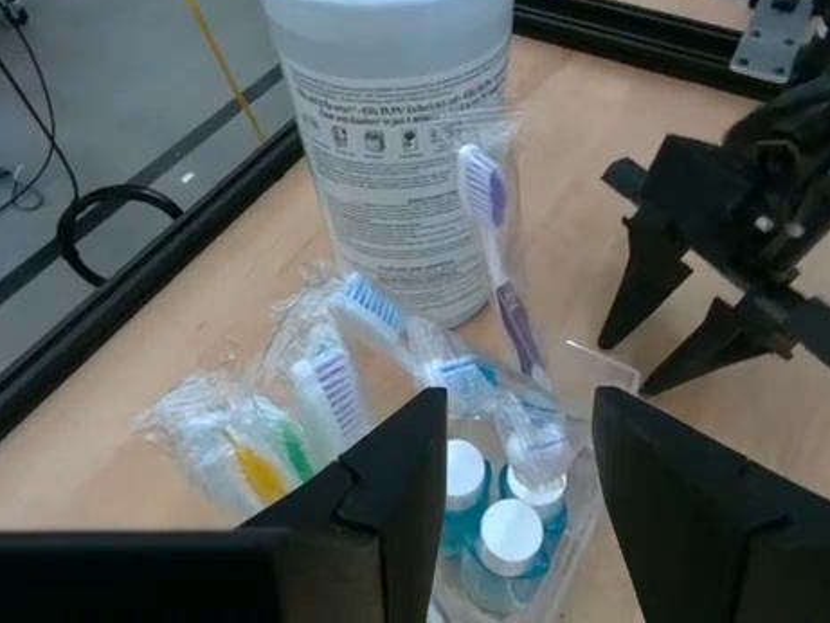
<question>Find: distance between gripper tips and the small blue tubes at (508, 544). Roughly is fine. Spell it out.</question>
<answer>Eleven centimetres</answer>
